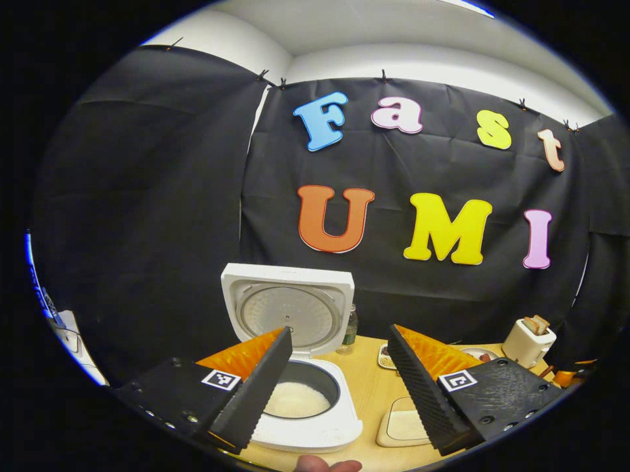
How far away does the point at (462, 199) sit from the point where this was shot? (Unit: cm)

The range from the camera to the point at (462, 199) is 62.0 cm.

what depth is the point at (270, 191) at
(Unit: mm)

In camera coordinates, the point at (270, 191) has a depth of 870 mm.

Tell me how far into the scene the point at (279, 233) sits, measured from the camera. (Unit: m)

The point at (279, 233) sits 0.863 m from the camera.

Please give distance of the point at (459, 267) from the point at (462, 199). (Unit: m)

In the real scene, the point at (459, 267) and the point at (462, 199) are separated by 0.293 m, point to point.

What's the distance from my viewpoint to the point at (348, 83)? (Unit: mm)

The point at (348, 83) appears at a camera distance of 744 mm.

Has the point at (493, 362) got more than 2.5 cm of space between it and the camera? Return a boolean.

true

